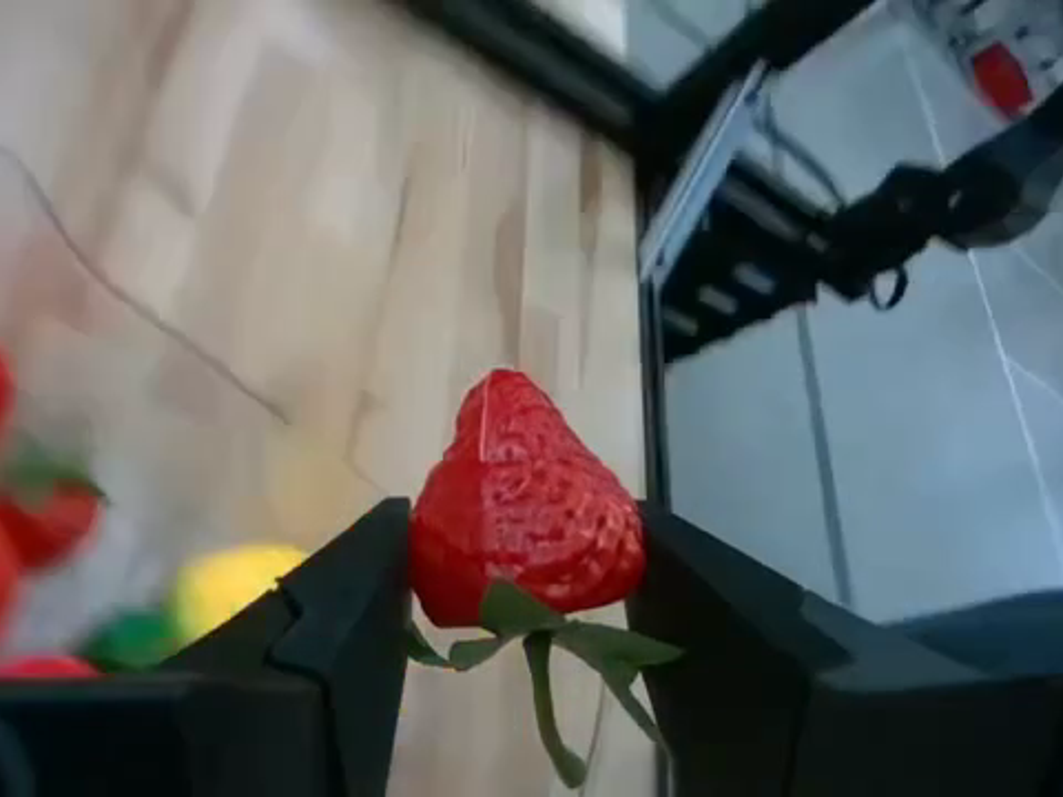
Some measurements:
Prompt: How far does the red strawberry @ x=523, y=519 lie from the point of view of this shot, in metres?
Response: Somewhere near 0.089 metres.

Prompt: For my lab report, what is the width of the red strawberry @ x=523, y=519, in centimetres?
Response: Somewhere near 2.7 centimetres.

